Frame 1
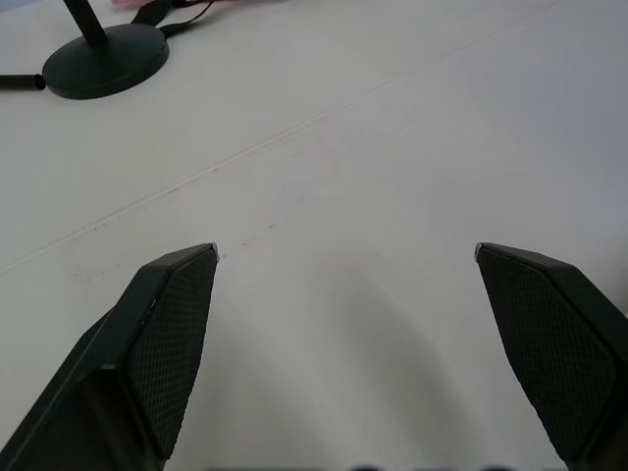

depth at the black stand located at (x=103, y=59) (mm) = 290
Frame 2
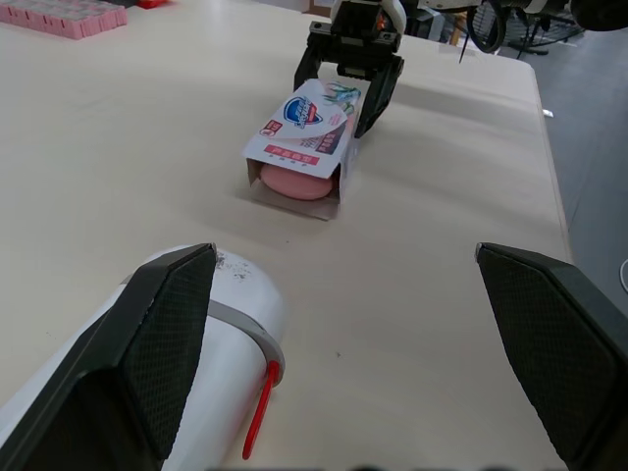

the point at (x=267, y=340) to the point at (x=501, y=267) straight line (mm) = 77
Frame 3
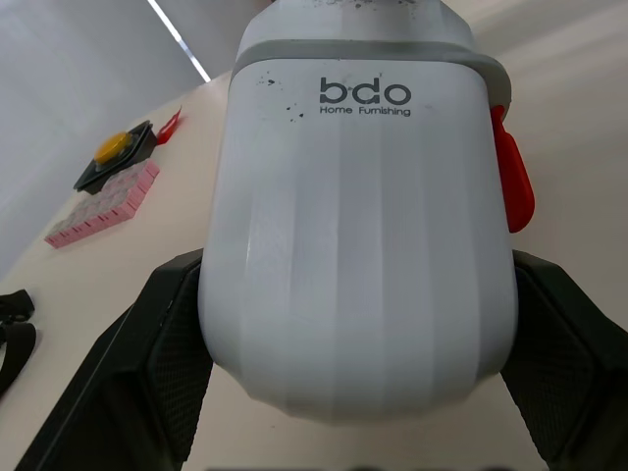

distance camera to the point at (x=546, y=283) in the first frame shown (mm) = 73
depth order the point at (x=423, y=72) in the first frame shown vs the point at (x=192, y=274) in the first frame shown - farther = point at (x=423, y=72) in the first frame shown
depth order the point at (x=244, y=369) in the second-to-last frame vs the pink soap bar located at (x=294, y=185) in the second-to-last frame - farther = pink soap bar located at (x=294, y=185) in the second-to-last frame
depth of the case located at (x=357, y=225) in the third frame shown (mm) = 68
